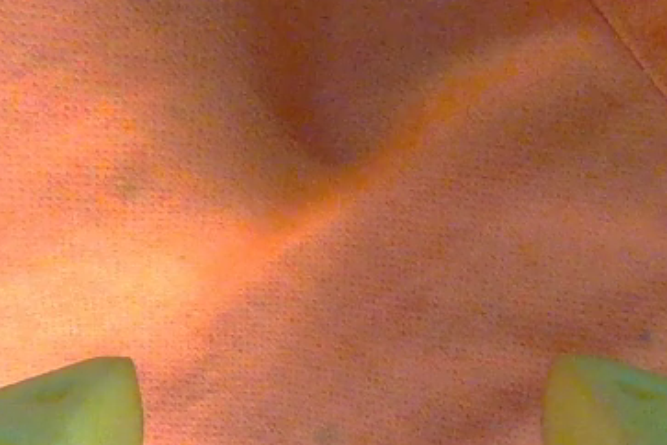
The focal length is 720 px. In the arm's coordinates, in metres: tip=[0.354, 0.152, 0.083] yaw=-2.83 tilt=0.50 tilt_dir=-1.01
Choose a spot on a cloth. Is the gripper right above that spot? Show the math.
Cloth: pixel (283, 65)
Where the gripper would land: (378, 294)
Gap right in the image: about -0.019 m
Gap up in the image: about 0.048 m
Image right, in the arm's axes = (cos(yaw), sin(yaw)) = (cos(-2.83), sin(-2.83)) = (-0.952, -0.307)
Image up, in the arm's axes = (-sin(yaw), cos(yaw)) = (0.307, -0.952)
Move = gap right * image right + gap up * image up = -0.019 * (-0.952, -0.307) + 0.048 * (0.307, -0.952) = (0.033, -0.040) m
New position = tip + move = (0.354, 0.152) + (0.033, -0.040) = (0.387, 0.112) m
Length of the move = sqrt(0.033^2 + (-0.040)^2) = 0.052 m
Lined up (within 0.02 m)? 0.052 >= 0.02, so no
